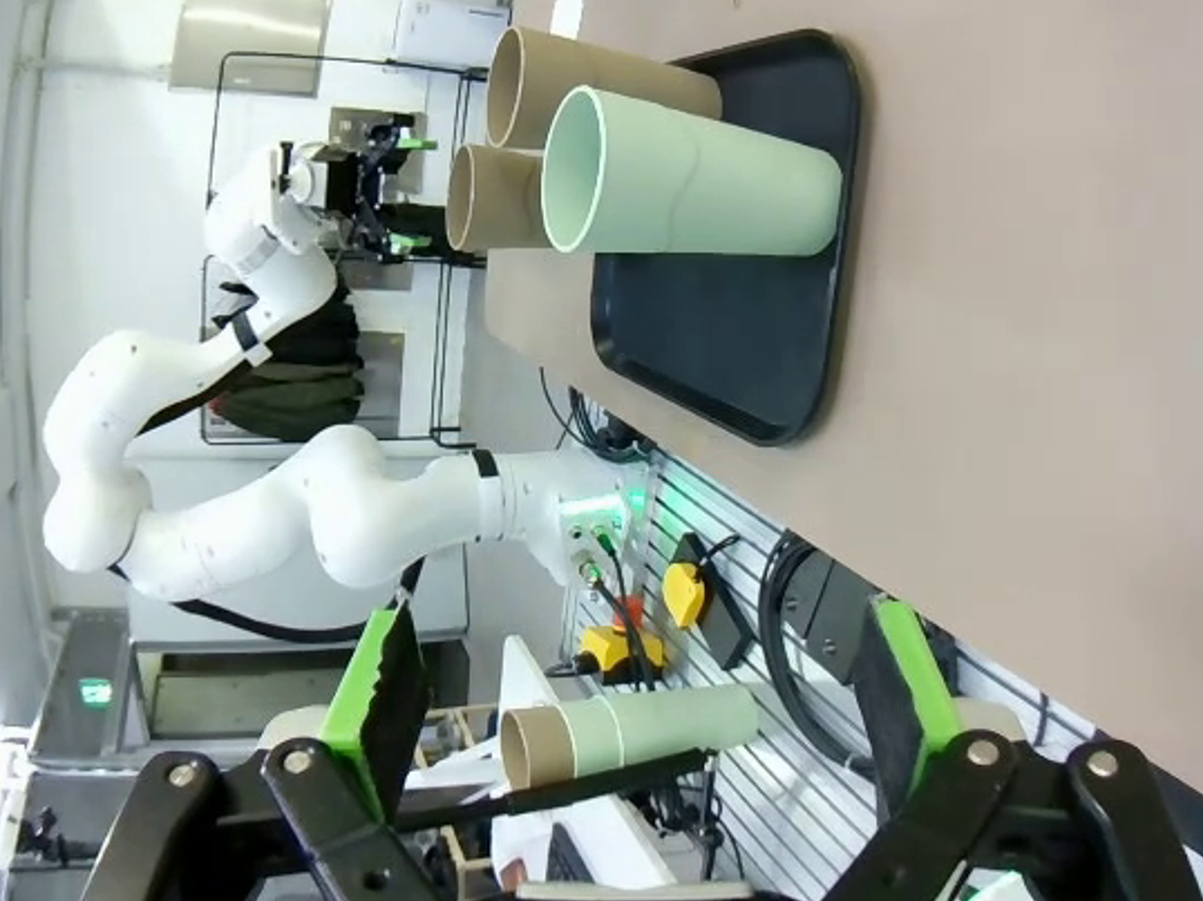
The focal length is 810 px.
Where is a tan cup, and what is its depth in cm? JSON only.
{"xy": [537, 68], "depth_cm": 49.1}
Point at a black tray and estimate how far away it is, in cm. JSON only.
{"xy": [727, 336], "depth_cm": 56.7}
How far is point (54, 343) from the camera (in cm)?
365.3
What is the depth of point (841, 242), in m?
0.442
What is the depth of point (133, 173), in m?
3.605
